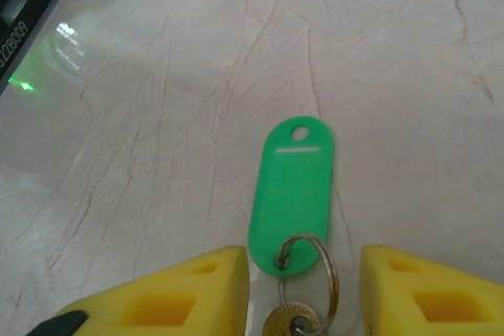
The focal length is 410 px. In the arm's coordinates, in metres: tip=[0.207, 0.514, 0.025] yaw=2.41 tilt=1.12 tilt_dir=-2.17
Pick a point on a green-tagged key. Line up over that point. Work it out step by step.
Green-tagged key: at (292, 189)
Where the gripper would land: (317, 281)
Error right in the image ≈ -0.004 m
Error up in the image ≈ 0.024 m
Image right, in the arm's axes = (cos(yaw), sin(yaw)) = (cos(2.41), sin(2.41)) = (-0.744, 0.668)
Image up, in the arm's axes = (-sin(yaw), cos(yaw)) = (-0.668, -0.744)
Move = error right · image right + error up · image up = -0.004 · (-0.744, 0.668) + 0.024 · (-0.668, -0.744) = (-0.013, -0.021) m
New position = tip + move = (0.207, 0.514) + (-0.013, -0.021) = (0.194, 0.493) m
Length of the move = √((-0.013)² + (-0.021)²) = 0.025 m
Lined up before the move (within 0.02 m)? 0.025 ≥ 0.02, so no
